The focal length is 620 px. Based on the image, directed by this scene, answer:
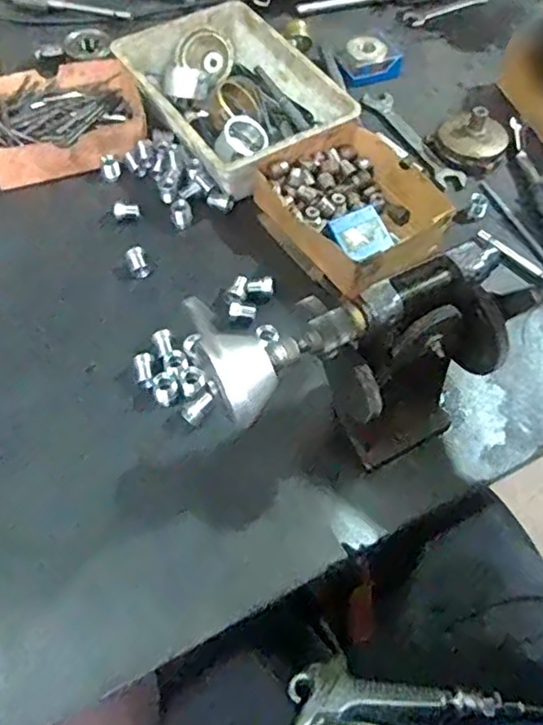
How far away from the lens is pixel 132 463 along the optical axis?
0.496m

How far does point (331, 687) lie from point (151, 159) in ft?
1.678

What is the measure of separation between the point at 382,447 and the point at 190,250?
0.880 ft

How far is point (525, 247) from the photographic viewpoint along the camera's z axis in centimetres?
60.8

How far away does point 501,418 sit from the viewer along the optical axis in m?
0.519

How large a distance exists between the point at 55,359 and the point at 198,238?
0.179 meters

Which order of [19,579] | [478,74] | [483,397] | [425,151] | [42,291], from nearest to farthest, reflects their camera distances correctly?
[19,579], [483,397], [42,291], [425,151], [478,74]

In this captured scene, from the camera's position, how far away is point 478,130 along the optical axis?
0.656 meters

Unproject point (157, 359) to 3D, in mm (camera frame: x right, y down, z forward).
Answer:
(-95, -5, 514)

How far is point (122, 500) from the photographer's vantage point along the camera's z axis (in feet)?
1.586

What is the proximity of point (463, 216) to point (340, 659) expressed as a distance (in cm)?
43.1

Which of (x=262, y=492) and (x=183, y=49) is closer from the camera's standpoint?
(x=262, y=492)

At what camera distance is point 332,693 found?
0.538 meters

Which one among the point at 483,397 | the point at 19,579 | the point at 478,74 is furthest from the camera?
the point at 478,74

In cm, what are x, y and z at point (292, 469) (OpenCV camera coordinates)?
(1.6, 7.8, 48.0)

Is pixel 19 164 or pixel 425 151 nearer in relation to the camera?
pixel 19 164

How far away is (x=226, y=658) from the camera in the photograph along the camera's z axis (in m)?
0.572

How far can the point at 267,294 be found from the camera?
1.827 feet

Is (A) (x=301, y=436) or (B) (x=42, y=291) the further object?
(B) (x=42, y=291)

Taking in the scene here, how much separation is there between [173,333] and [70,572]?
20.5 centimetres

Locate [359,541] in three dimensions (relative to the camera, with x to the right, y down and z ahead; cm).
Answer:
(6.3, 12.6, 46.4)

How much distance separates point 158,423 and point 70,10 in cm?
62.6

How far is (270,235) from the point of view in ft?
2.000
